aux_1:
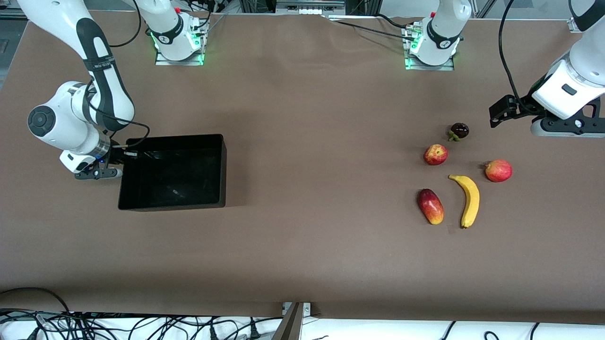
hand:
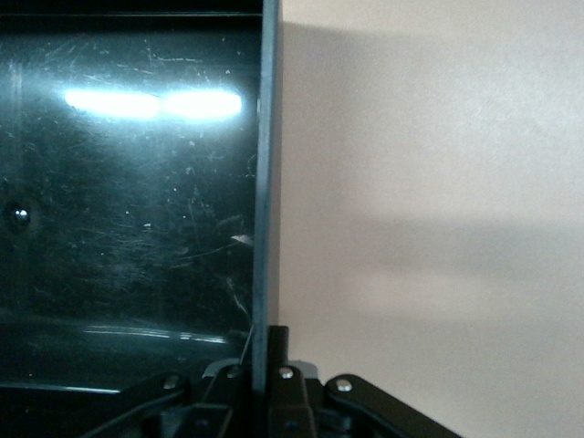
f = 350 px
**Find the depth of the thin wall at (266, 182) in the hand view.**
It's roughly 11.5 centimetres from the lens.

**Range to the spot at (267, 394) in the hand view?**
10.9 centimetres.

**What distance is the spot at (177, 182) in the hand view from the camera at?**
About 20.2 centimetres.

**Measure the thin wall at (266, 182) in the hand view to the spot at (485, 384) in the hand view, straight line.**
About 19.7 centimetres, straight-line.

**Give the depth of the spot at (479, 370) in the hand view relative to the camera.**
Maybe 21.3 centimetres.

